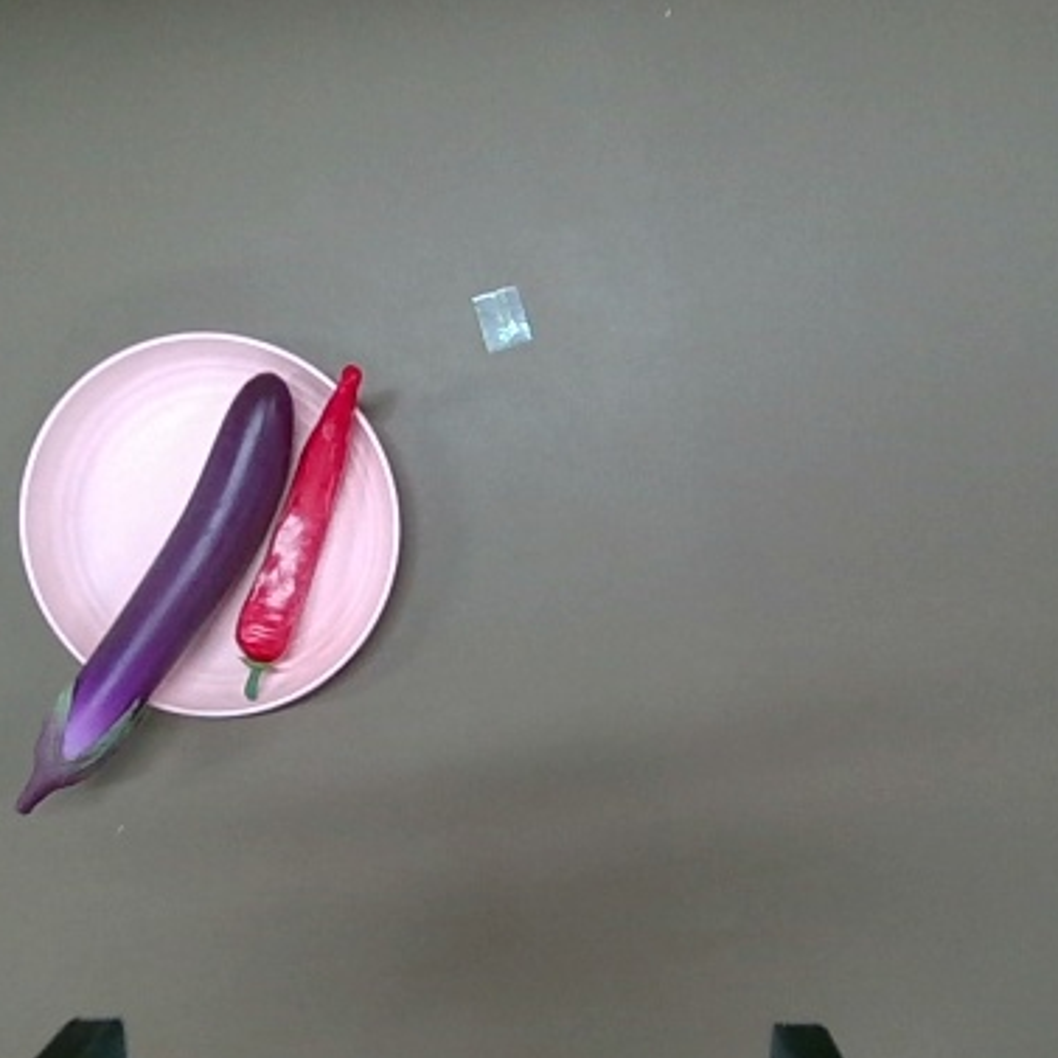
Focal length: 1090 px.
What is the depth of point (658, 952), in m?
0.60
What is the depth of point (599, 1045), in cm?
61.1
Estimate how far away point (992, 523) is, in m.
0.58
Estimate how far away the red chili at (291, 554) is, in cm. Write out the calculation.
Real size ≈ 16.0 cm
Opposite edges: (250, 665), (361, 374)
Size in the image = sqrt((361 - 250)^2 + (665 - 374)^2) = 311 px
Depth = focal length * real size / size in the image = 1090 * 16.0 / 311 = 56.1 cm
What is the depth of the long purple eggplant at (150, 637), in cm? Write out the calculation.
Real size ≈ 22.7 cm
Opposite edges: (62, 787), (291, 398)
Size in the image = sqrt((291 - 62)^2 + (787 - 398)^2) = 451 px
Depth = focal length * real size / size in the image = 1090 * 22.7 / 451 = 54.9 cm
